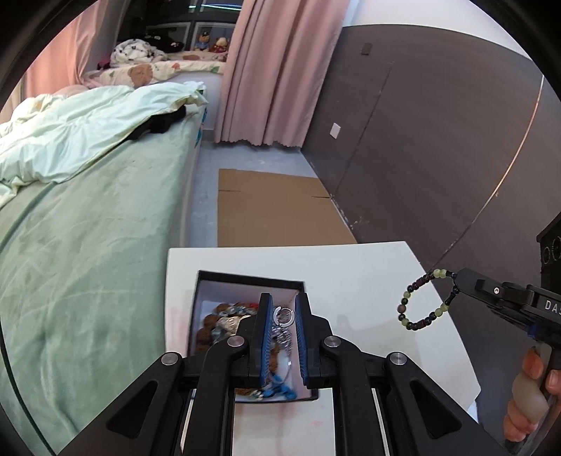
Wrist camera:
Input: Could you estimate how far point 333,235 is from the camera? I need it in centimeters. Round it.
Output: Approximately 107 centimeters.
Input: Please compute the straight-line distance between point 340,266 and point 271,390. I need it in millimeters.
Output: Approximately 211 millimeters.
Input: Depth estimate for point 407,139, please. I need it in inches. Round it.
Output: Approximately 28 inches.
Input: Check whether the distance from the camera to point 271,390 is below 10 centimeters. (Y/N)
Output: N.
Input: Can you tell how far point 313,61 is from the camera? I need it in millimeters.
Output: Approximately 1072 millimeters.
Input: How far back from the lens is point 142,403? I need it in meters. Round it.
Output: Approximately 0.05 meters.
